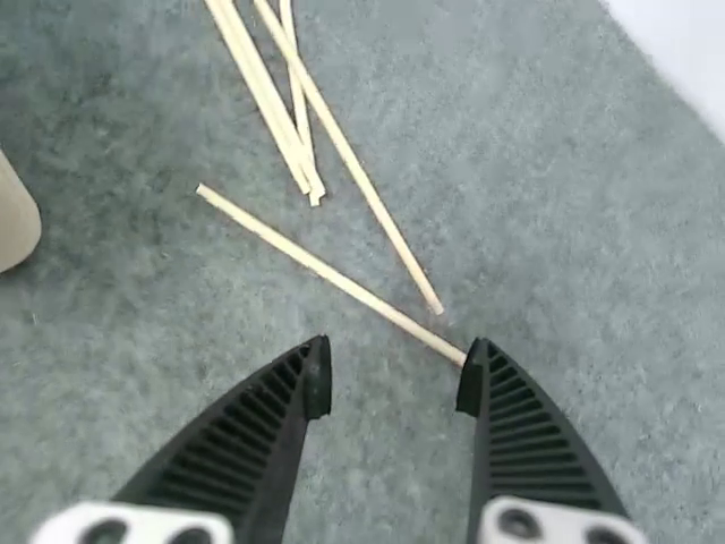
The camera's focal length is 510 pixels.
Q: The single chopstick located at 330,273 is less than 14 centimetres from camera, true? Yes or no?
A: no
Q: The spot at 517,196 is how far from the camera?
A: That's 31.3 centimetres.
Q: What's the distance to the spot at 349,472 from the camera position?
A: The depth is 25.7 centimetres.
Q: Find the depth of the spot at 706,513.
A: Close to 32.6 centimetres.
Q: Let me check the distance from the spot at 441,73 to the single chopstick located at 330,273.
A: Around 14.0 centimetres.
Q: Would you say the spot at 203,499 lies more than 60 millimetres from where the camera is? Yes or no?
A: yes
